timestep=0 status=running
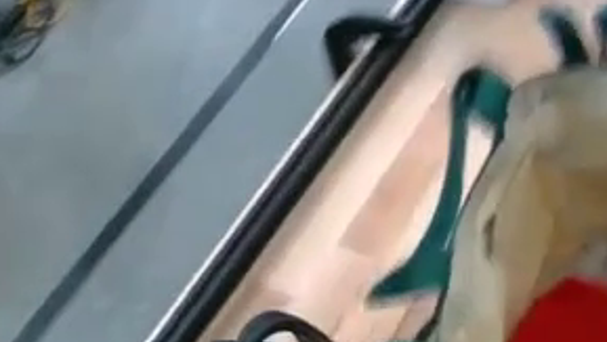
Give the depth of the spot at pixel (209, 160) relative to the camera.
The camera depth at the spot at pixel (209, 160) is 195cm.
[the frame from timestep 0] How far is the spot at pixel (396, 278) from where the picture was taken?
The distance from the camera to the spot at pixel (396, 278) comes out to 31cm.
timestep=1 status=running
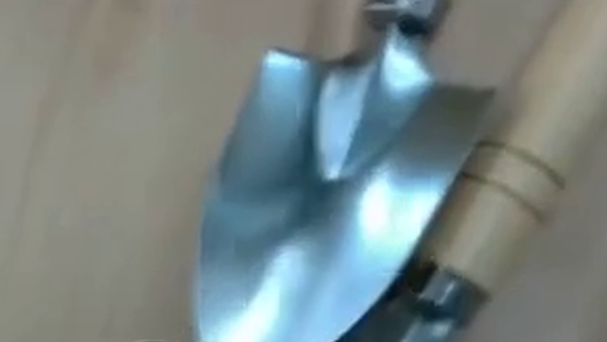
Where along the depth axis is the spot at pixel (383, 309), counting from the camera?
From the look of it, the spot at pixel (383, 309) is 12cm from the camera.
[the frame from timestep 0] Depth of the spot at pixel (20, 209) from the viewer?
The distance between the lens and the spot at pixel (20, 209) is 208cm.
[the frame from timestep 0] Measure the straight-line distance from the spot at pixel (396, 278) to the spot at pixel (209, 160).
The distance from the spot at pixel (396, 278) to the spot at pixel (209, 160) is 167cm.
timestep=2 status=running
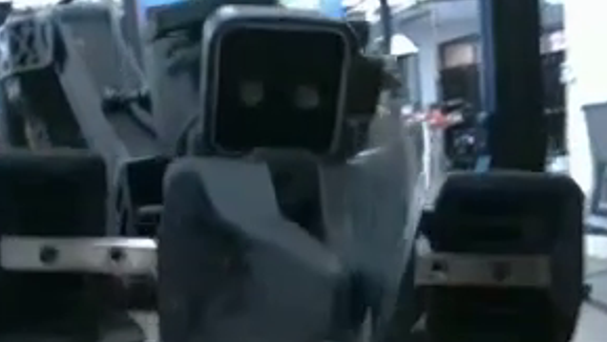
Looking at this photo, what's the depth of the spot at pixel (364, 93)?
From where the picture was taken, the spot at pixel (364, 93) is about 24cm away.
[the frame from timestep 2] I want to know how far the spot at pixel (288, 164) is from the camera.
Looking through the camera, the spot at pixel (288, 164) is about 22cm away.
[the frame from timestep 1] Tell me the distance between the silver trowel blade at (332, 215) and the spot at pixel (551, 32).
The silver trowel blade at (332, 215) and the spot at pixel (551, 32) sit about 6cm from each other.
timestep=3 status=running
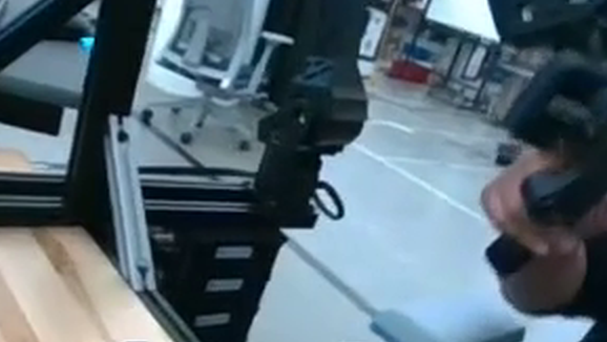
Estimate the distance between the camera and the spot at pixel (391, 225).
Looking through the camera, the spot at pixel (391, 225) is about 324cm away.
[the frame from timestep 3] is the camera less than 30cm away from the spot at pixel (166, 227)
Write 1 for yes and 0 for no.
0
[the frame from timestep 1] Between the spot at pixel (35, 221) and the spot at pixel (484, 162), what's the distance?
In the real scene, the spot at pixel (35, 221) and the spot at pixel (484, 162) are separated by 9cm, point to point.
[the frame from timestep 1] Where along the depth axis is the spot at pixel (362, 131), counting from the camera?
From the lens, the spot at pixel (362, 131) is about 13cm away.
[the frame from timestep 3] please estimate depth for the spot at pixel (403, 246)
The camera sees the spot at pixel (403, 246) at a depth of 303cm.
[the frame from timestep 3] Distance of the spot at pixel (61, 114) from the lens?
In camera coordinates, the spot at pixel (61, 114) has a depth of 73cm.
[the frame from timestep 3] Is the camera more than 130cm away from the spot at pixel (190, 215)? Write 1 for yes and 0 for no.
0
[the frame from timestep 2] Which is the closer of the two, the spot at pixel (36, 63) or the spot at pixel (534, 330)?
Weighing the spot at pixel (36, 63) against the spot at pixel (534, 330) for camera distance, the nearer is the spot at pixel (534, 330).
